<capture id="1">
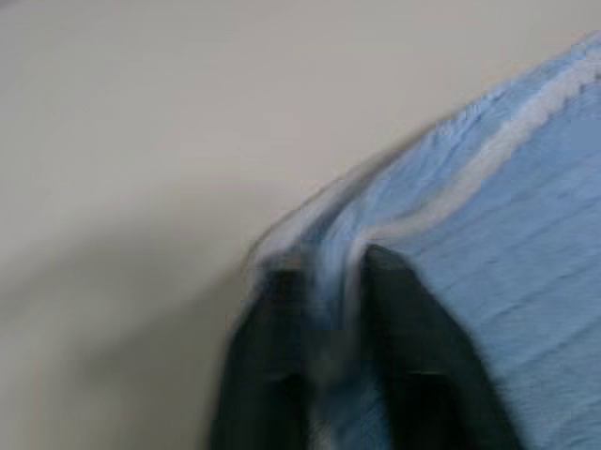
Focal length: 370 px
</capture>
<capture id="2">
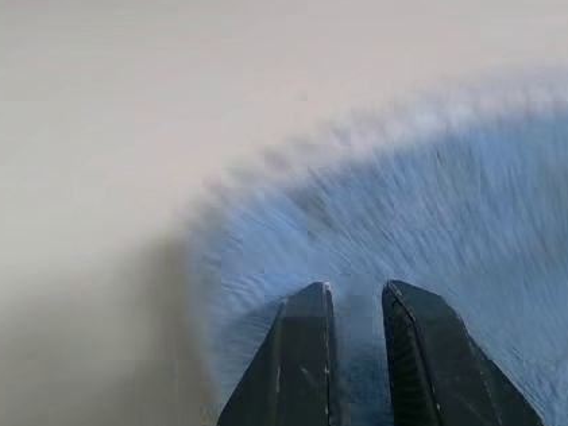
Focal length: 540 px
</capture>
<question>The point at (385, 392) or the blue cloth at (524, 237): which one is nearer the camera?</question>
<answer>the point at (385, 392)</answer>
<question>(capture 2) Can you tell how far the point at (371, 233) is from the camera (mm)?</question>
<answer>117 mm</answer>
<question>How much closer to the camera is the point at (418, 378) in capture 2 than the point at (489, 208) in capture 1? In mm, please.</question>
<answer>36 mm</answer>
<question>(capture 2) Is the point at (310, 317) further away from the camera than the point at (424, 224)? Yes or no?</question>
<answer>no</answer>
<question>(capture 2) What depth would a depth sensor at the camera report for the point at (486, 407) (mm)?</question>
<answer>62 mm</answer>
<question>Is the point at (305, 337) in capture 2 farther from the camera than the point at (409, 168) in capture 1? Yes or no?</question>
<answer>no</answer>
